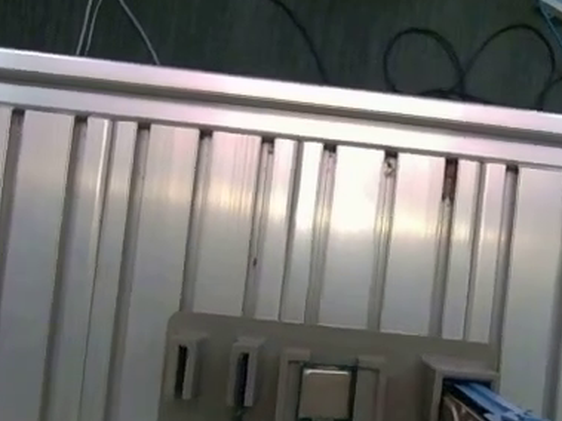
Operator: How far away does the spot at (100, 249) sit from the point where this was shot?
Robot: 0.387 m.
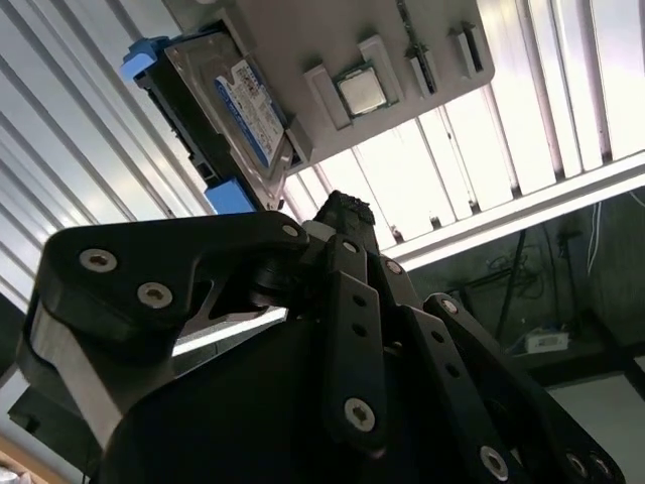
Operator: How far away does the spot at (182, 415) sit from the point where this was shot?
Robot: 0.058 m.
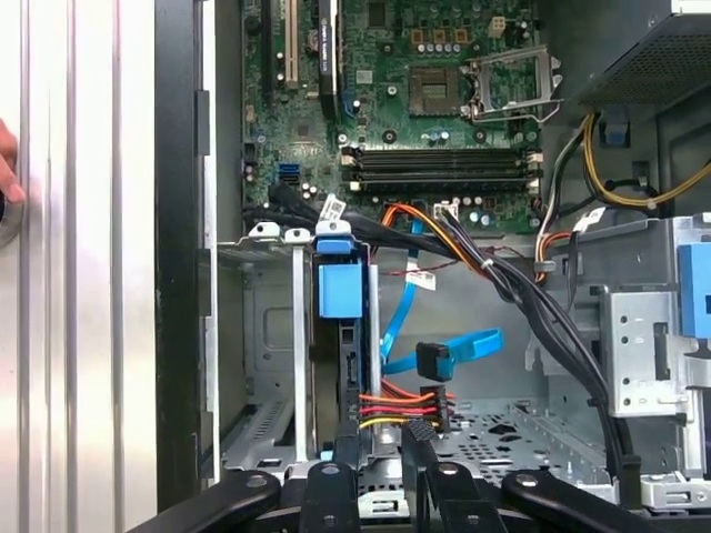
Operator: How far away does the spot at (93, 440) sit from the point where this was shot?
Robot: 0.370 m.
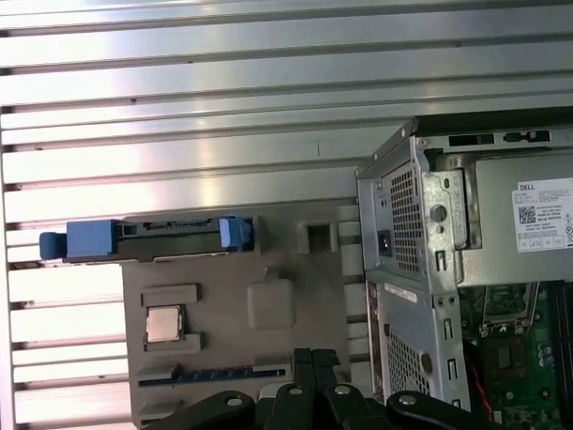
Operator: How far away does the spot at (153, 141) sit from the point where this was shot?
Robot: 0.384 m.
